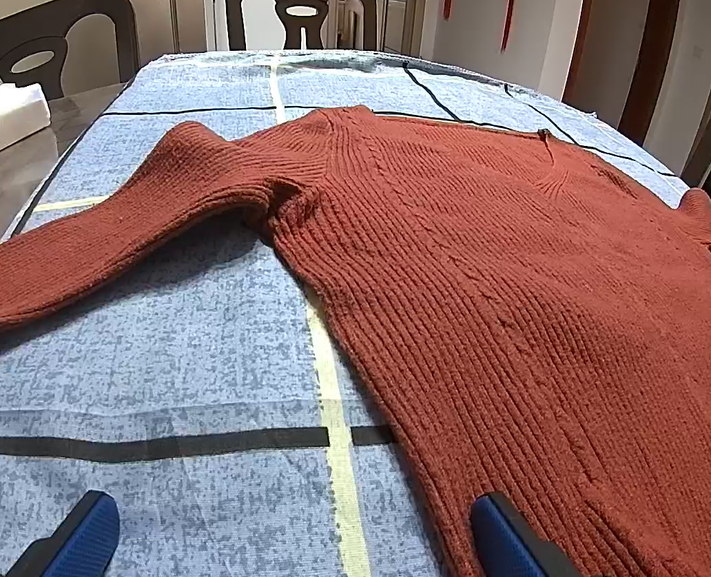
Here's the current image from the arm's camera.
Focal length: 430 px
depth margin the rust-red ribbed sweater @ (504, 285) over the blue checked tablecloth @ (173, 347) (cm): 4
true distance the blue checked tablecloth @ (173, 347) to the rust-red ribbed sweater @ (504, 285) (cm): 13
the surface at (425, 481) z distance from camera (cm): 11
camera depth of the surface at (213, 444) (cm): 11
